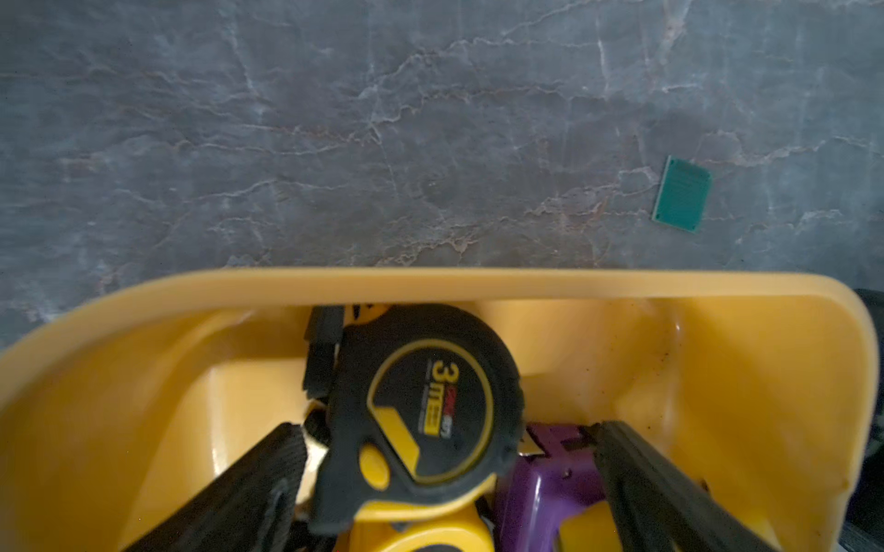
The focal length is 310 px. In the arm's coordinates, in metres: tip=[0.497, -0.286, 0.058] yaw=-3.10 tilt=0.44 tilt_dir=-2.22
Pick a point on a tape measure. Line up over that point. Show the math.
Tape measure: pixel (425, 457)
Spot straight below the gripper: (444, 444)
Error right in the picture ≈ -0.006 m
Error up in the picture ≈ -0.003 m
Picture right, in the arm's axes = (cos(yaw), sin(yaw)) = (cos(-3.10), sin(-3.10)) = (-0.999, -0.042)
Picture up, in the arm's axes = (-sin(yaw), cos(yaw)) = (0.042, -0.999)
Move = error right * picture right + error up * picture up = -0.006 * (-0.999, -0.042) + (-0.003) * (0.042, -0.999) = (0.006, 0.003) m
Goal = tip + move = (0.497, -0.286) + (0.006, 0.003) = (0.503, -0.283) m
Length of the move = sqrt(0.006^2 + 0.003^2) = 0.007 m
Lined up before moving (within 0.02 m)? 0.007 < 0.02, so yes
